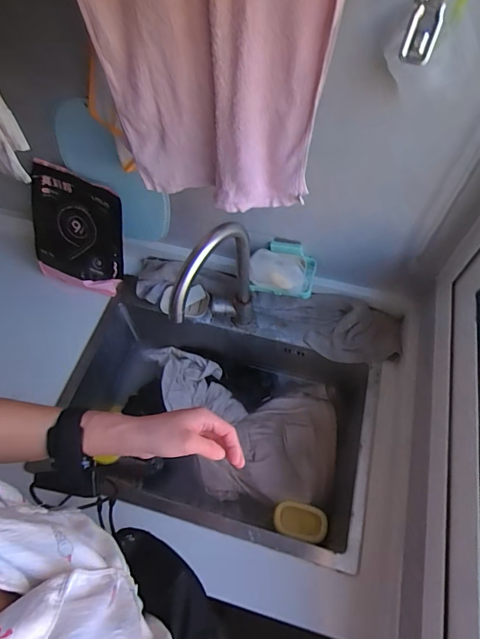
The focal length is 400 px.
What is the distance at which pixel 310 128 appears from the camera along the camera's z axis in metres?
0.445

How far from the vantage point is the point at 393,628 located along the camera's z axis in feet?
1.937

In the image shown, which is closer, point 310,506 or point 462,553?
point 462,553

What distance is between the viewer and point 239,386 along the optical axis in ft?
3.127

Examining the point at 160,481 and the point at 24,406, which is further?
the point at 160,481

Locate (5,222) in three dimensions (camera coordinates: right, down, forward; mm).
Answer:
(-562, -232, 964)

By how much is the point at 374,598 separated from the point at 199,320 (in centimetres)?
57.3

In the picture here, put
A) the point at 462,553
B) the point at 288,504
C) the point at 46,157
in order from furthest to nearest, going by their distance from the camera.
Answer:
the point at 288,504
the point at 46,157
the point at 462,553

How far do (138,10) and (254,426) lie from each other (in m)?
0.757

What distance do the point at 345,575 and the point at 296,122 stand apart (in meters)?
0.663

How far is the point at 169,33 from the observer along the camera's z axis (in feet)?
1.308

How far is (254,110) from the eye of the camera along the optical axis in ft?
1.409

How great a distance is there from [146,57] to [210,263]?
0.477 metres

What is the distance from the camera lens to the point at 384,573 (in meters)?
0.636

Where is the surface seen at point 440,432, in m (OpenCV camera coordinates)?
(0.317, 0.180, 0.639)

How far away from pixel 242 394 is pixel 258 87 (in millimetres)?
674

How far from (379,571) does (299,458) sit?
26.8cm

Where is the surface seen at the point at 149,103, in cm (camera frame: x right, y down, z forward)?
(-10.4, -24.9, 46.5)

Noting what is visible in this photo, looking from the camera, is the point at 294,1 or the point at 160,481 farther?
the point at 160,481

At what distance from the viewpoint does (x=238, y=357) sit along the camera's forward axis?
3.247ft

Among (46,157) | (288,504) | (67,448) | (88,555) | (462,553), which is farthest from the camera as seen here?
(288,504)

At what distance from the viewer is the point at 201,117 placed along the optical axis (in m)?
0.478

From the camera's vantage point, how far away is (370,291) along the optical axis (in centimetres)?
81.9
